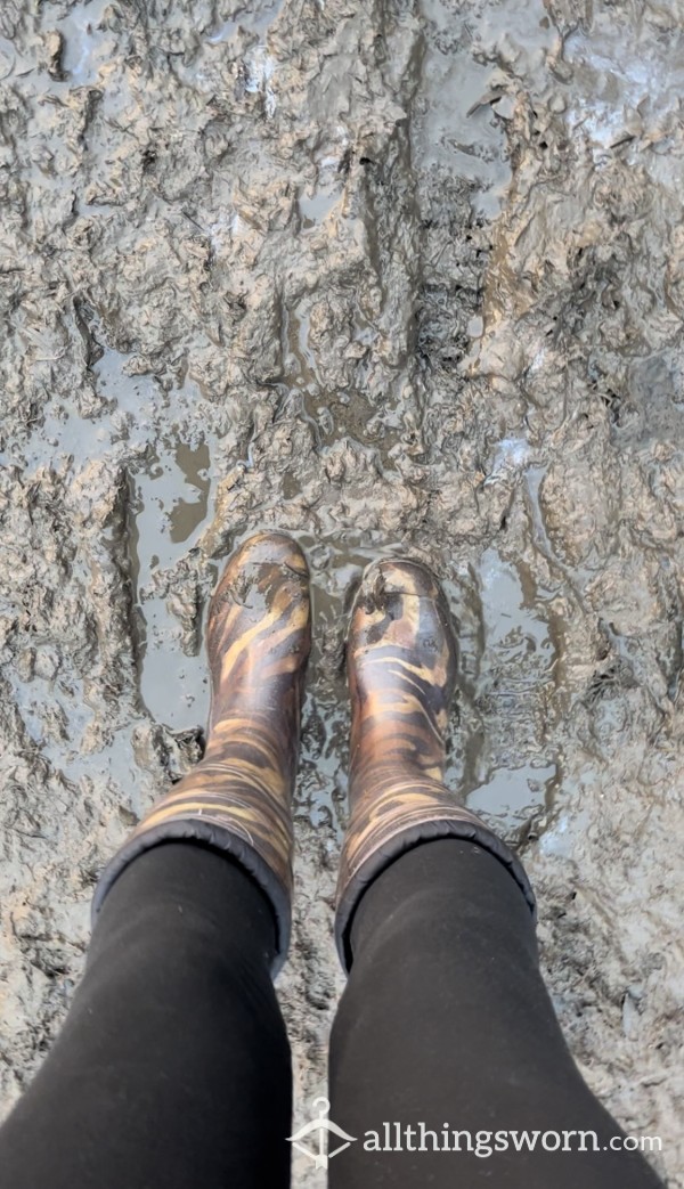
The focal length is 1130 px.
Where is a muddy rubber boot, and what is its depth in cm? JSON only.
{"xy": [246, 725], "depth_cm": 86.9}
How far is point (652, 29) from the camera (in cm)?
88.2
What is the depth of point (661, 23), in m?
0.881
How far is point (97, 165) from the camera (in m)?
0.901
